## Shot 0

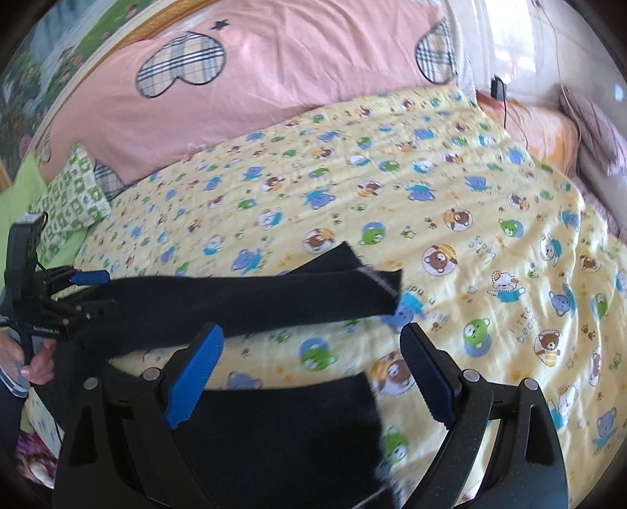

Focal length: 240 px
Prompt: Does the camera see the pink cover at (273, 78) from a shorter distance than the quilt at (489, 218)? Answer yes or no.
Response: no

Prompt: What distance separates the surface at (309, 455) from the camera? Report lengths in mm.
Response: 105 millimeters

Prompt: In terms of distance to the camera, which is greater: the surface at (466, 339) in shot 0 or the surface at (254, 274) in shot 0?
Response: the surface at (254, 274) in shot 0

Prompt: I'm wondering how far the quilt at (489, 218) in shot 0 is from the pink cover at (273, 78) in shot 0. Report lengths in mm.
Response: 453 millimeters

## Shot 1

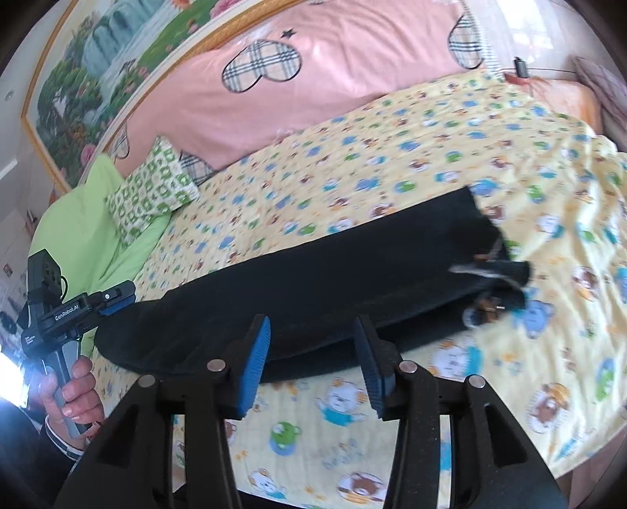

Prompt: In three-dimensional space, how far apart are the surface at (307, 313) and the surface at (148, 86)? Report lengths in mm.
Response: 1035 millimeters

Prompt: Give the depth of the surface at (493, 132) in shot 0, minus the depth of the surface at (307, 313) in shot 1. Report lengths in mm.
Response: 84 millimeters

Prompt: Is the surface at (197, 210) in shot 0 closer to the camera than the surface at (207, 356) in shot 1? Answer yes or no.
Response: no

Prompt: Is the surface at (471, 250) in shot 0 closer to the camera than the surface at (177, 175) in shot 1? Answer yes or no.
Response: yes

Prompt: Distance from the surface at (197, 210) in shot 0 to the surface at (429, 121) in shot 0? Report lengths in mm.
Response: 409 millimeters

